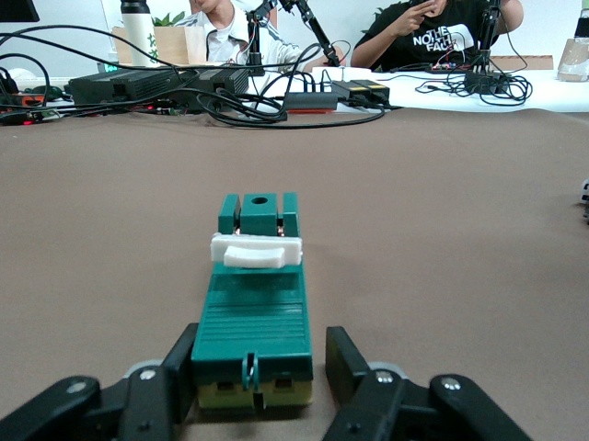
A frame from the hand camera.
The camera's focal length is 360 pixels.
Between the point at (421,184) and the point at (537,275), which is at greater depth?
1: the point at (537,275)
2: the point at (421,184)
2
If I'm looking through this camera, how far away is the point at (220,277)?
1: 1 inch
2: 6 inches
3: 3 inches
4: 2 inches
2
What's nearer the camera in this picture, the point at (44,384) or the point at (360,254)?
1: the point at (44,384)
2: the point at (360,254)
1
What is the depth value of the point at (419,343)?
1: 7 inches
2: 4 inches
1
